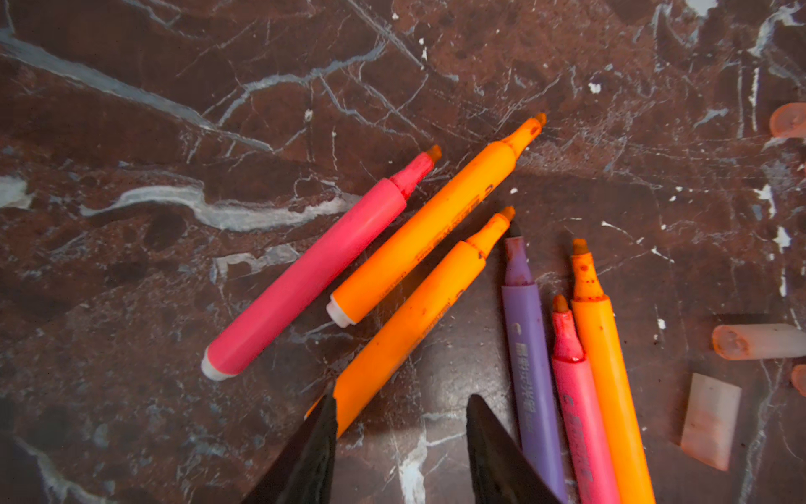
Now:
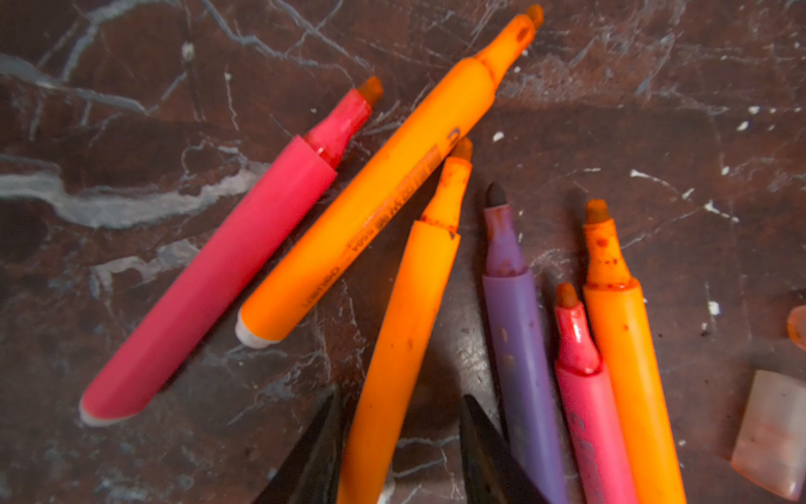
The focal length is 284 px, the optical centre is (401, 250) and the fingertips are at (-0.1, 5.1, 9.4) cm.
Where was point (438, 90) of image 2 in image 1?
[479, 158]
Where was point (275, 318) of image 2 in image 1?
[358, 304]
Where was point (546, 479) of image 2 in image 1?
[547, 448]
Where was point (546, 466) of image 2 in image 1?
[546, 436]
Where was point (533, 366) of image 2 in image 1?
[538, 352]
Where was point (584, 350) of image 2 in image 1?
[572, 343]
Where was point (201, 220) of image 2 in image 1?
[301, 230]
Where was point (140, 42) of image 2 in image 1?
[276, 106]
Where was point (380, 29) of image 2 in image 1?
[439, 114]
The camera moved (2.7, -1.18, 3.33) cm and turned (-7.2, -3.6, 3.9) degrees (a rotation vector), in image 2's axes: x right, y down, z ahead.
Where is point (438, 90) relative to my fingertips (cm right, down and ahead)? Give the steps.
Same point in image 1: (479, 158)
Lens distortion: small
With the camera's turn undone = (479, 158) rotated by (7.2, 3.6, -3.9) degrees = (495, 108)
Shift in x = 495 − 438 = 57 px
Pixels from centre = 495 − 401 = 94 px
Depth = (focal length × move right − pixels from centre × move ahead) / shift = (284 × 2.7 − 94 × 3.33) / 57 = (766.8 − 313.02) / 57 = 453.78 / 57 = 8.0 cm
Right of the camera ≈ 1.0 cm
Down from the camera ≈ -4.2 cm
From the fingertips = (right, down, depth) − fingertips = (1.0, -4.2, 8.0) − (-0.1, 5.1, 9.4) = (1.1, -9.3, -1.4) cm
If I closed now, would that point be between the fingertips? no
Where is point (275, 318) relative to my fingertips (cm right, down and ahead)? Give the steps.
Same point in image 1: (358, 304)
Lens distortion: small
With the camera's turn undone = (358, 304) rotated by (7.2, 3.6, -3.9) degrees = (379, 270)
Shift in x = 379 − 275 = 104 px
Pixels from centre = 379 − 401 = -22 px
Depth = (focal length × move right − pixels from centre × move ahead) / shift = (284 × 2.7 − (-22) × 3.33) / 104 = (766.8 − (-73.26)) / 104 = 840.06 / 104 = 8.1 cm
Right of the camera = (x − centre x) × depth / focal length = (275 − 401) × 8.1 / 284 = -3.6 cm
Down from the camera = (y − centre y) × depth / focal length = (318 − 250) × 8.1 / 284 = 1.9 cm
From the fingertips = (right, down, depth) − fingertips = (-3.6, 1.9, 8.1) − (-0.1, 5.1, 9.4) = (-3.5, -3.2, -1.3) cm
If I closed now, would that point be between the fingertips? no
